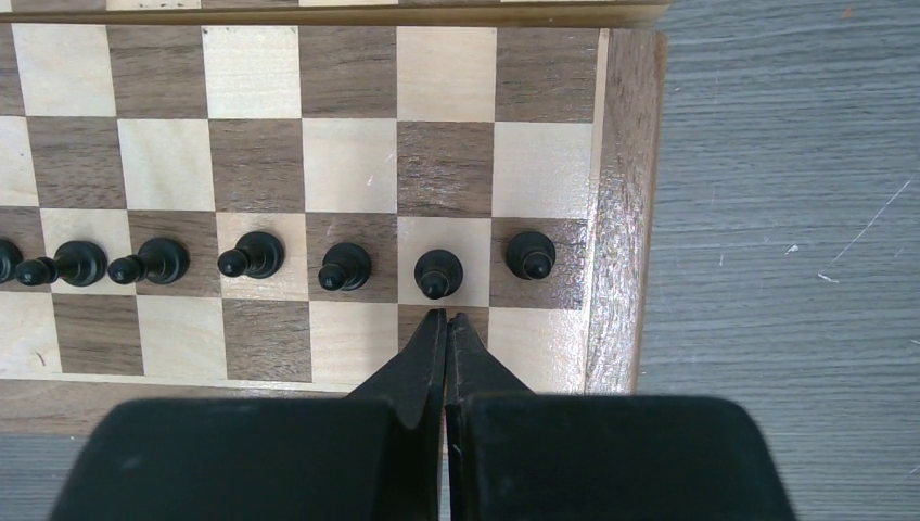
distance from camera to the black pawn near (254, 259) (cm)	14.7
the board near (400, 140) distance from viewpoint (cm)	14.8
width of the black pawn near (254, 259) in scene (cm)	1.4
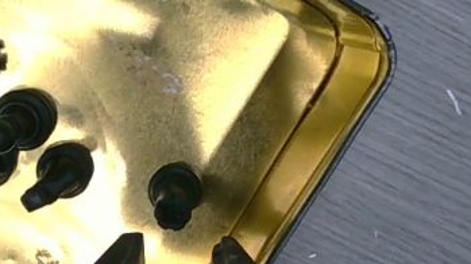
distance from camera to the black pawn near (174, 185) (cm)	19.1
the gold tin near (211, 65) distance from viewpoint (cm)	18.5
